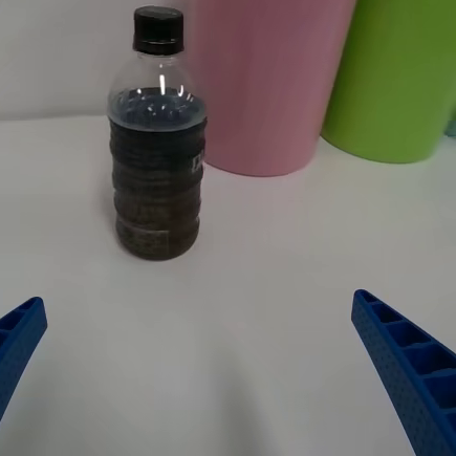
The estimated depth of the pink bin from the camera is 13.8in.
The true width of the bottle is 2.5in.
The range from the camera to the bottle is 10.5in.
